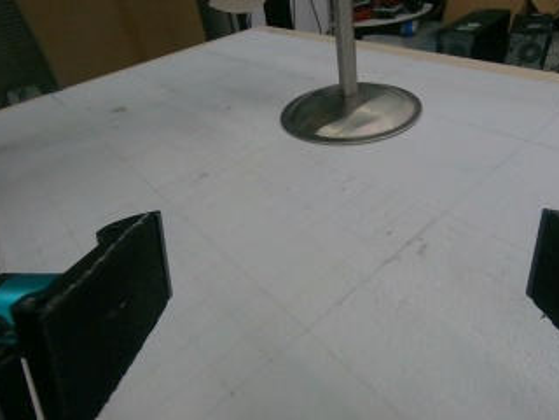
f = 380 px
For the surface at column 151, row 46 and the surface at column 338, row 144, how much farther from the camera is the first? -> 151.9 centimetres
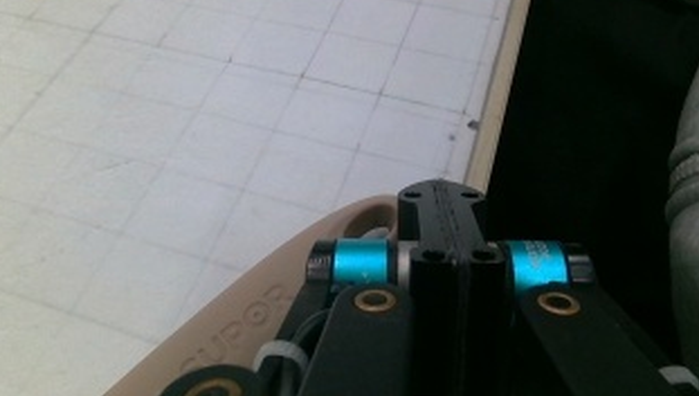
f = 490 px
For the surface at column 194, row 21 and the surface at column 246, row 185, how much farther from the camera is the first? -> 3.4 centimetres
